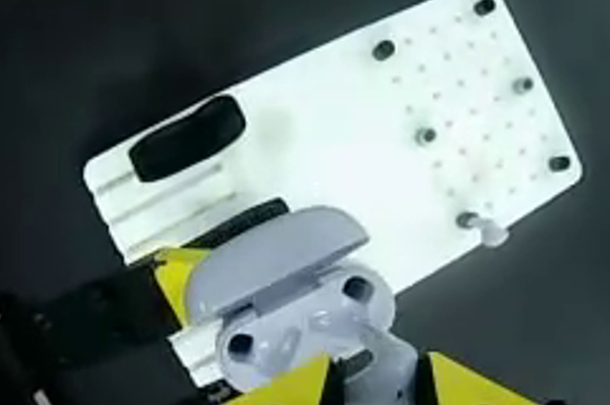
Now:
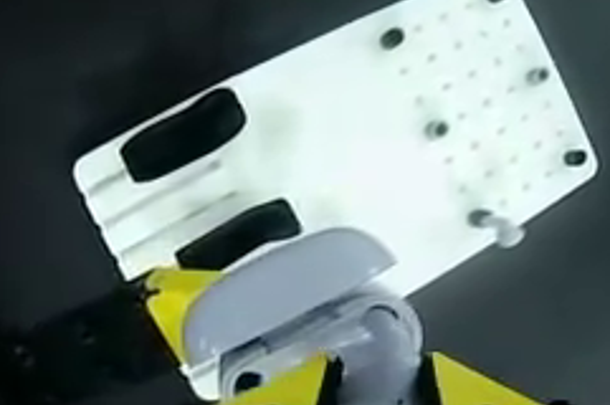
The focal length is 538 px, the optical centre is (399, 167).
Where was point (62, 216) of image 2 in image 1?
[73, 211]
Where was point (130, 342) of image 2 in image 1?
[138, 307]
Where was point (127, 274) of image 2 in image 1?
[135, 260]
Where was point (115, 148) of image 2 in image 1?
[123, 150]
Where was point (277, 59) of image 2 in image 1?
[275, 69]
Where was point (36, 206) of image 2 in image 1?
[49, 201]
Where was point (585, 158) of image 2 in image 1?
[570, 163]
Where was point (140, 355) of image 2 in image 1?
[146, 319]
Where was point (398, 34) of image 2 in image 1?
[389, 46]
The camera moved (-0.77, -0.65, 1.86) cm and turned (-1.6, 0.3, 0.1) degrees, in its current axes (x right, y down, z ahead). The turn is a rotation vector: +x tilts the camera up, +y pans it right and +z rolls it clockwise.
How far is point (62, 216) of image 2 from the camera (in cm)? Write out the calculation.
Same point in image 1: (73, 211)
Lens distortion: too large to triangulate
Estimated depth ≈ 26.0 cm
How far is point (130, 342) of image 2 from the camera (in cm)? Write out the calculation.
Same point in image 1: (138, 307)
Lens distortion: too large to triangulate
Estimated depth ≈ 10.9 cm
